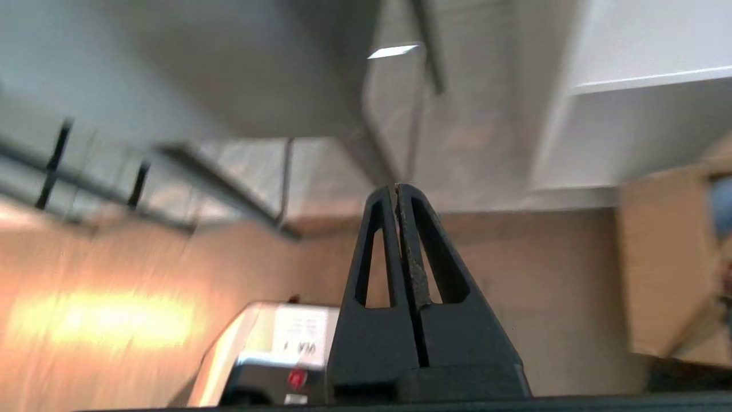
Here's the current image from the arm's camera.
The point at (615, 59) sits 41.9 cm from the camera.
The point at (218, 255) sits 106.0 cm from the camera.
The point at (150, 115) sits 38.4 cm from the camera.
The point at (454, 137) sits 95.6 cm from the camera.
